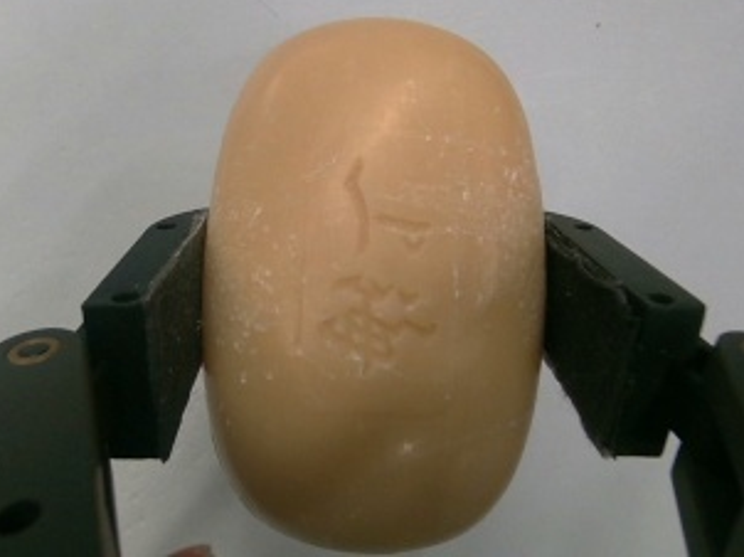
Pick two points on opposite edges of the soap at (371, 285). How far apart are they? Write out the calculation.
Real size: about 5.7 cm
Endpoints: (203, 285), (543, 285)
Size in pixels = 543 - 203 = 340 px
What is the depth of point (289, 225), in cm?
8.0
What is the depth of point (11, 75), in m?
0.164
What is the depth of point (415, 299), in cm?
7.7
